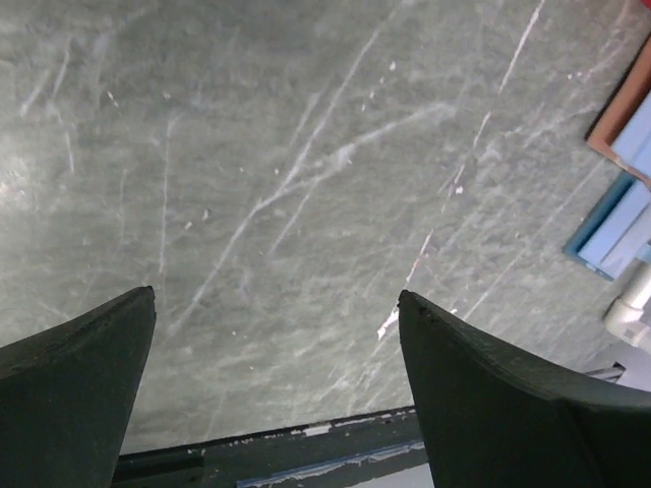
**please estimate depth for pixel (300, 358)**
Estimated at 36.9 centimetres.

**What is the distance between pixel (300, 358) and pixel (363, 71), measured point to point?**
Somewhere around 23.0 centimetres.

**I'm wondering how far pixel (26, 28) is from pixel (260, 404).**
About 31.3 centimetres.

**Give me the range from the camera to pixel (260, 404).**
Approximately 37.6 centimetres.

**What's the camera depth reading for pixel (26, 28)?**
17.4 centimetres or so.

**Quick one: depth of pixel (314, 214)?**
Maybe 30.0 centimetres.

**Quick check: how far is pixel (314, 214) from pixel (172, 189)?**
approx 9.9 centimetres

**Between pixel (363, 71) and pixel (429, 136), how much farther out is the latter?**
It's 5.2 centimetres farther away.

